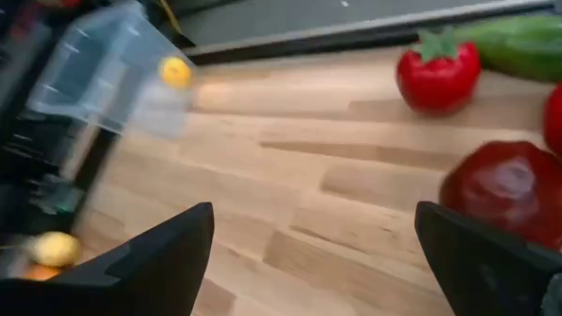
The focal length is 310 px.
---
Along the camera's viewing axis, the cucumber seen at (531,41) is twenty-three centimetres out.
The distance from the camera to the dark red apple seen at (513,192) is eighteen centimetres.
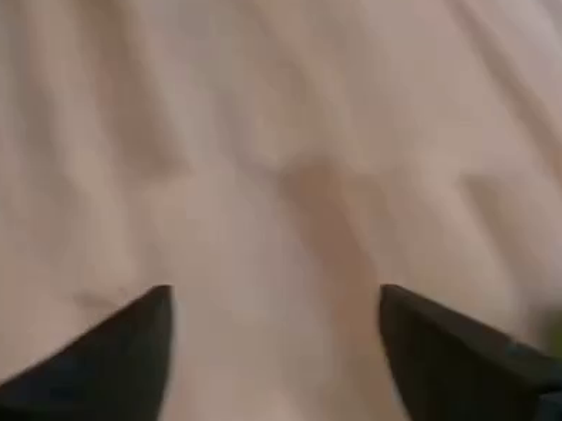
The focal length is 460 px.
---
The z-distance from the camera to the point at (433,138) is twenty-seven centimetres.
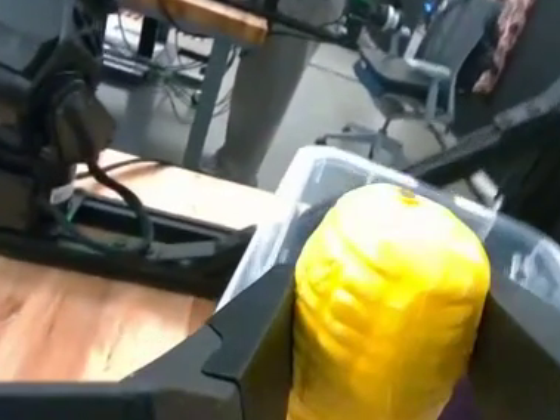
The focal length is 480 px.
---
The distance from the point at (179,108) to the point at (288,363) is two hundred fifty-three centimetres.
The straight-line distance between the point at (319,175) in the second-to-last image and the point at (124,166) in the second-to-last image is twelve centimetres.
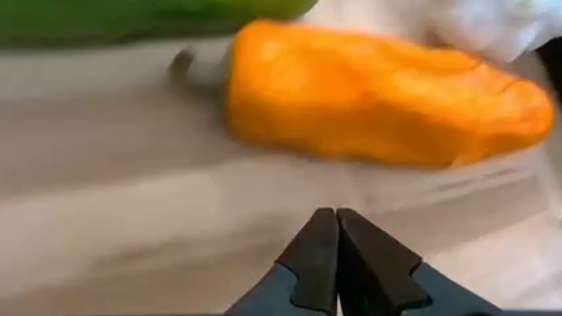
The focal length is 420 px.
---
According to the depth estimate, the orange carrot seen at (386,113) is thirteen centimetres from the camera.
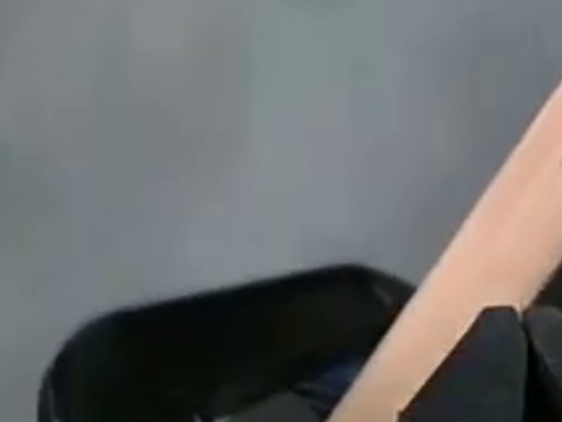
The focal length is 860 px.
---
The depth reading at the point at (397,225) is one hundred fourteen centimetres.
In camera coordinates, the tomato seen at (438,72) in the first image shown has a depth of twenty-five centimetres.
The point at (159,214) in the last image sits one hundred thirty-seven centimetres from the camera.
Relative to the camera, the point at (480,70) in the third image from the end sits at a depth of two hundred fifty centimetres.
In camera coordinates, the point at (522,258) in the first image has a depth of six centimetres.
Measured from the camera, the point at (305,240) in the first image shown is thirty-two centimetres away.
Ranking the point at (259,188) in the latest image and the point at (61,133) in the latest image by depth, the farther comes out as the point at (61,133) in the latest image.
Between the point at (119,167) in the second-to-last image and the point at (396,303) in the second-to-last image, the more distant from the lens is the point at (119,167) in the second-to-last image.
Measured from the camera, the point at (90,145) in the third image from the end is thirty-three centimetres away.
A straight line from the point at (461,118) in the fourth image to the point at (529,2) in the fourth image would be five centimetres long.
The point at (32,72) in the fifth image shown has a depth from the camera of one hundred fifty-two centimetres.
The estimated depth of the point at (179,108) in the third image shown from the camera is two hundred fifty-one centimetres.
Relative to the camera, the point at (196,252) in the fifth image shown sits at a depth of one hundred thirty-three centimetres.
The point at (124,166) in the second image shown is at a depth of twenty-eight centimetres.
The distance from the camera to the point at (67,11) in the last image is one hundred forty-seven centimetres.
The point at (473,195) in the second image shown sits twenty-five centimetres from the camera.
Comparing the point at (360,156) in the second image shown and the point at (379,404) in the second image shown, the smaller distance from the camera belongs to the point at (379,404) in the second image shown.
